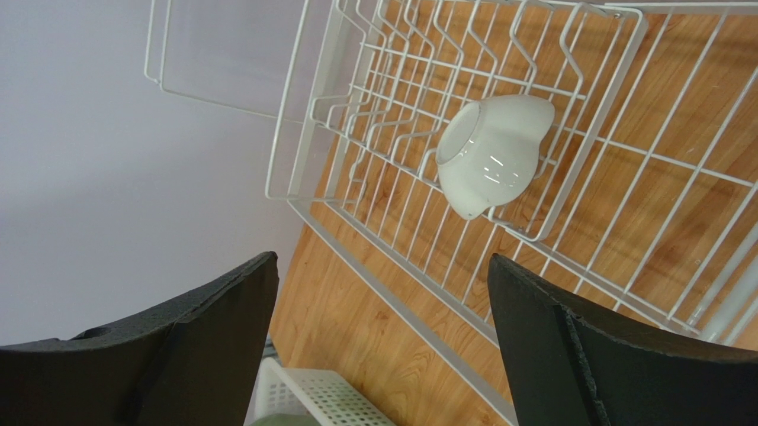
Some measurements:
Is the small white cup located at the right of the gripper, in this picture?
Answer: yes
In the approach direction, what's the distance between the fingertips and the small white cup?
Answer: 113 millimeters
